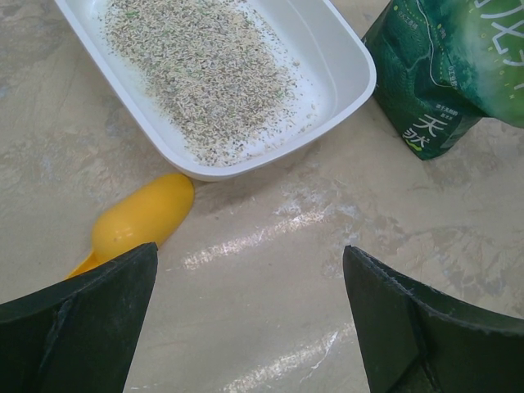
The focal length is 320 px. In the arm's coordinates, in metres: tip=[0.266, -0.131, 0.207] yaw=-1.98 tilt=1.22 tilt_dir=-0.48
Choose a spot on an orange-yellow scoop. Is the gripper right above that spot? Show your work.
Orange-yellow scoop: pixel (150, 214)
Spot straight below the gripper: (218, 291)
Offset right in the image ≈ -0.070 m
Offset up in the image ≈ 0.064 m
Image right, in the arm's axes = (cos(yaw), sin(yaw)) = (cos(-1.98), sin(-1.98)) = (-0.398, -0.917)
Image up, in the arm's axes = (-sin(yaw), cos(yaw)) = (0.917, -0.398)
Move = offset right × image right + offset up × image up = -0.070 × (-0.398, -0.917) + 0.064 × (0.917, -0.398) = (0.087, 0.039) m
Target = tip + move = (0.266, -0.131) + (0.087, 0.039) = (0.353, -0.092) m
Length of the move = √(0.087² + 0.039²) = 0.095 m
Lined up (within 0.02 m)? 0.095 ≥ 0.02, so no
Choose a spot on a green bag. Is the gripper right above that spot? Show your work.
Green bag: pixel (448, 56)
Spot straight below the gripper: (218, 291)
Offset right in the image ≈ 0.213 m
Offset up in the image ≈ 0.227 m
Image right, in the arm's axes = (cos(yaw), sin(yaw)) = (cos(-1.98), sin(-1.98)) = (-0.398, -0.917)
Image up, in the arm's axes = (-sin(yaw), cos(yaw)) = (0.917, -0.398)
Move = offset right × image right + offset up × image up = 0.213 × (-0.398, -0.917) + 0.227 × (0.917, -0.398) = (0.123, -0.286) m
Target = tip + move = (0.266, -0.131) + (0.123, -0.286) = (0.389, -0.417) m
Length of the move = √(0.123² + (-0.286)²) = 0.311 m
Lined up (within 0.02 m)? 0.311 ≥ 0.02, so no
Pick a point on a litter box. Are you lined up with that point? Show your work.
Litter box: pixel (337, 67)
Spot straight below the gripper: (218, 291)
Offset right in the image ≈ 0.134 m
Offset up in the image ≈ 0.279 m
Image right, in the arm's axes = (cos(yaw), sin(yaw)) = (cos(-1.98), sin(-1.98)) = (-0.398, -0.917)
Image up, in the arm's axes = (-sin(yaw), cos(yaw)) = (0.917, -0.398)
Move = offset right × image right + offset up × image up = 0.134 × (-0.398, -0.917) + 0.279 × (0.917, -0.398) = (0.203, -0.234) m
Target = tip + move = (0.266, -0.131) + (0.203, -0.234) = (0.469, -0.365) m
Length of the move = √(0.203² + (-0.234)²) = 0.310 m
Lined up (within 0.02 m)? 0.310 ≥ 0.02, so no
